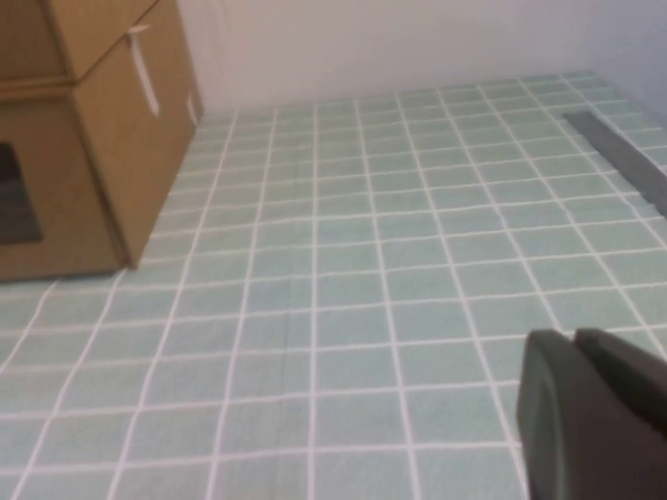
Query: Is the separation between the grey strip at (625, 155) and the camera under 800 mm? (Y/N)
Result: Y
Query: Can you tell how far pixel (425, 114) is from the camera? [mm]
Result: 634 mm
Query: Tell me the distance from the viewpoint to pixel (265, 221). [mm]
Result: 470 mm
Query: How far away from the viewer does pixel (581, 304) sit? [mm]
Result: 356 mm
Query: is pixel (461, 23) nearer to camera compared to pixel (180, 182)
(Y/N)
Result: N
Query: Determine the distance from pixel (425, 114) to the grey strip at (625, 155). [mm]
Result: 197 mm
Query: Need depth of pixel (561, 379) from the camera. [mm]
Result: 83 mm
